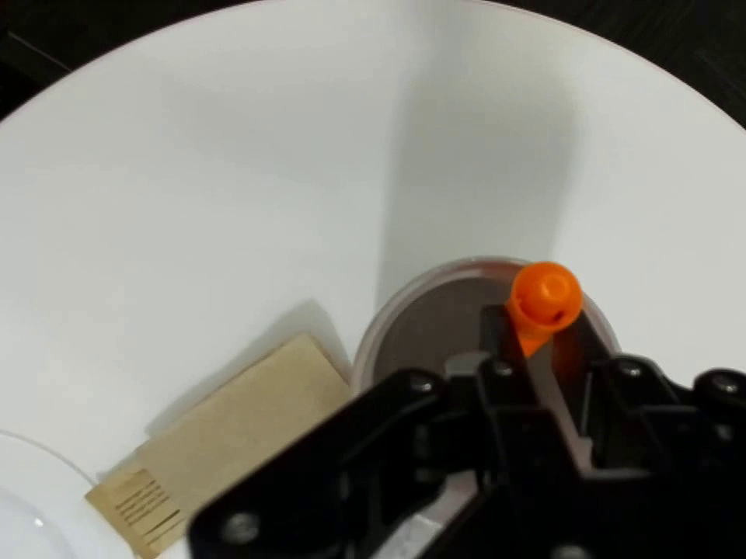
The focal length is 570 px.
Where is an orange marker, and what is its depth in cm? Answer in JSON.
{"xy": [545, 296], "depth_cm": 15.2}
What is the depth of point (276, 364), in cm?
27.5
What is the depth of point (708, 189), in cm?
31.8
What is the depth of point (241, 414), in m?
0.277
